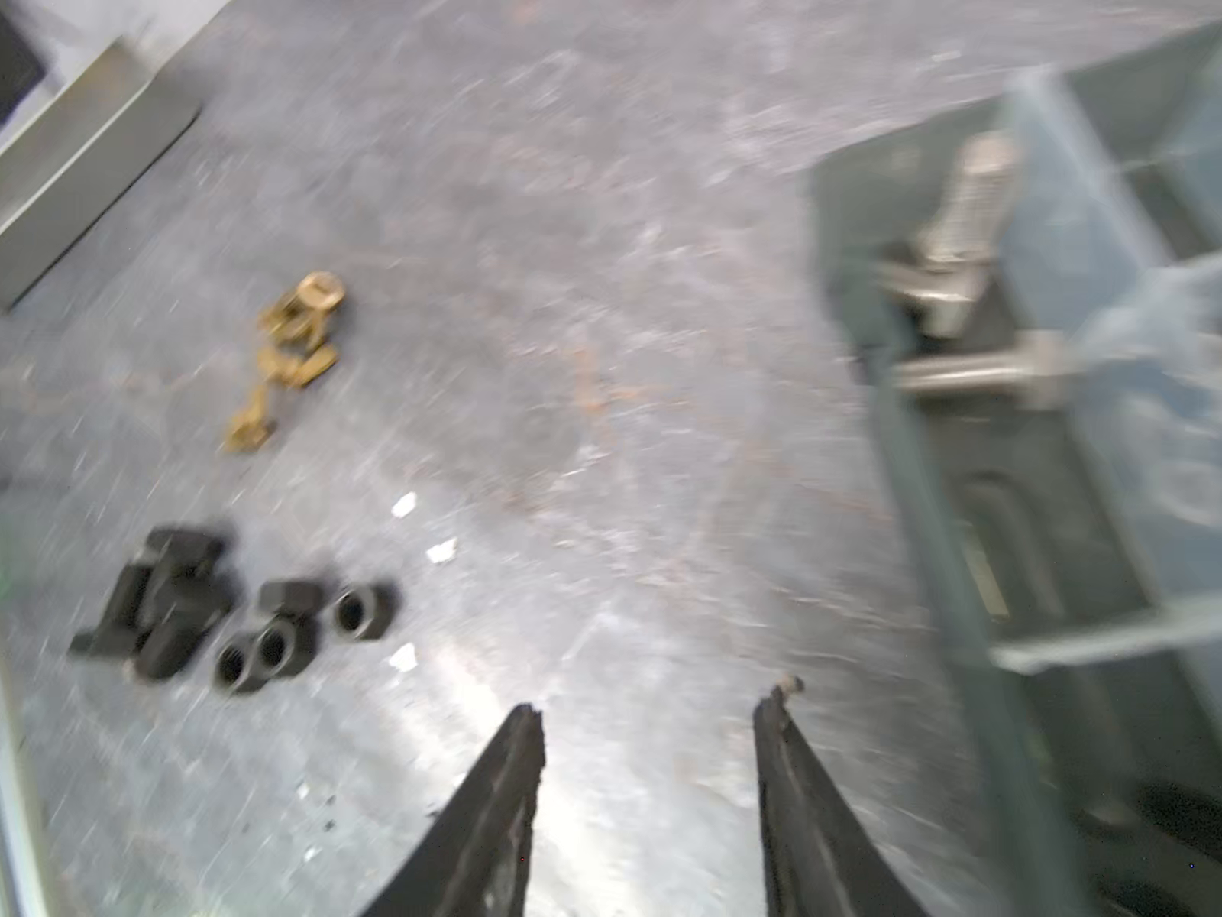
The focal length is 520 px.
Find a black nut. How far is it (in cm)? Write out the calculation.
Location: (360, 609)
Opposite edges: (330, 612), (394, 612)
Size in pixels = 394 - 330 = 64 px
True size ≈ 2.6 cm
Distance from the camera = focal length × true size / size in pixels = 520 × 2.6 / 64 = 21.1 cm
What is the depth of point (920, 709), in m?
0.16
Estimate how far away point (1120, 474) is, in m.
0.15
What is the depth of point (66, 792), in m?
0.23
